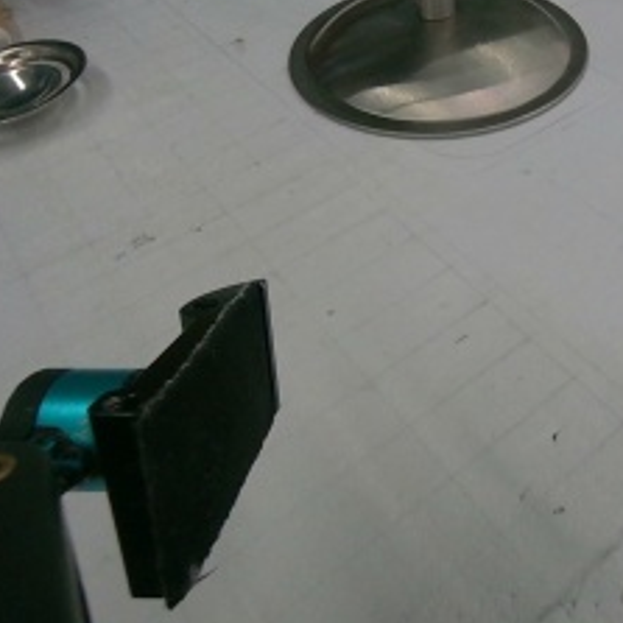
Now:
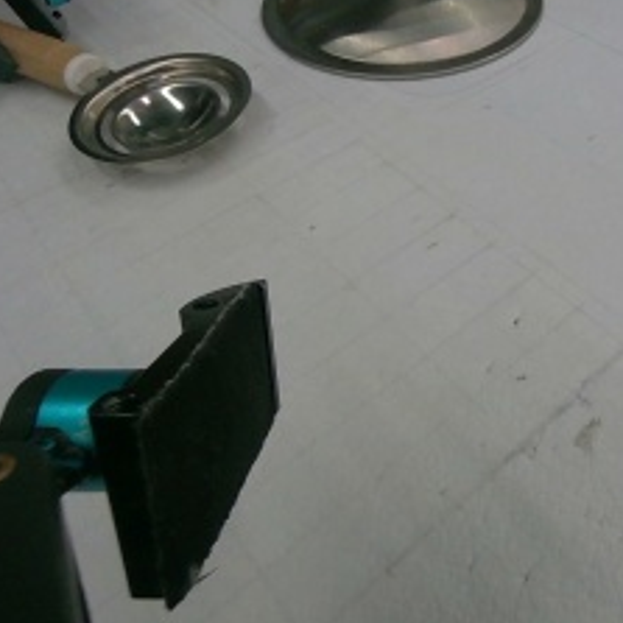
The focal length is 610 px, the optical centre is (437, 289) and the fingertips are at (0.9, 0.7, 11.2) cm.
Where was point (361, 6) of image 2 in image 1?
[393, 55]
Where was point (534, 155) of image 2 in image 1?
[578, 230]
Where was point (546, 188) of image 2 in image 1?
[590, 271]
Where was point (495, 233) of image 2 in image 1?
[533, 324]
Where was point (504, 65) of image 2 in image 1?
[545, 123]
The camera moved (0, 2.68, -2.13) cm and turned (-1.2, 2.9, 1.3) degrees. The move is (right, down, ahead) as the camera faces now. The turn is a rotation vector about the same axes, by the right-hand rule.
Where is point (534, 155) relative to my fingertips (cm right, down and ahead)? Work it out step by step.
In image 1: (578, 230)
Lens distortion: small
With the camera's turn undone = (578, 230) rotated by (1.2, -2.9, -1.3) degrees = (545, 215)
Parallax in y = 215 - 155 = 60 px
Pixels from centre = 215 - 289 = -74 px
Depth = (focal length · move down - pixels from centre · move ahead) / parallax = (610 · 2.68 - (-74) · (-2.13)) / 60 = (1634.8 - 157.62) / 60 = 1477.18 / 60 = 24.6 cm
Right of the camera = (x - centre x) · depth / focal length = (534 - 437) · 24.6 / 610 = 3.9 cm
Down from the camera = (y - centre y) · depth / focal length = (155 - 289) · 24.6 / 610 = -5.4 cm
Offset = (right, down, depth) - fingertips = (3.9, -5.4, 24.6) - (0.9, 0.7, 11.2) = (3.0, -6.1, 13.4) cm
Between the fingers? no
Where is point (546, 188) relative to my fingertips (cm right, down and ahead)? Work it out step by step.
In image 1: (590, 271)
Lens distortion: small
With the camera's turn undone = (590, 271) rotated by (1.2, -2.9, -1.3) degrees = (557, 255)
Parallax in y = 255 - 188 = 67 px
Pixels from centre = 255 - 289 = -34 px
Depth = (focal length · move down - pixels from centre · move ahead) / parallax = (610 · 2.68 - (-34) · (-2.13)) / 67 = (1634.8 - 72.42) / 67 = 1562.38 / 67 = 23.3 cm
Right of the camera = (x - centre x) · depth / focal length = (546 - 437) · 23.3 / 610 = 4.2 cm
Down from the camera = (y - centre y) · depth / focal length = (188 - 289) · 23.3 / 610 = -3.9 cm
Offset = (right, down, depth) - fingertips = (4.2, -3.9, 23.3) - (0.9, 0.7, 11.2) = (3.3, -4.6, 12.1) cm
Between the fingers? no
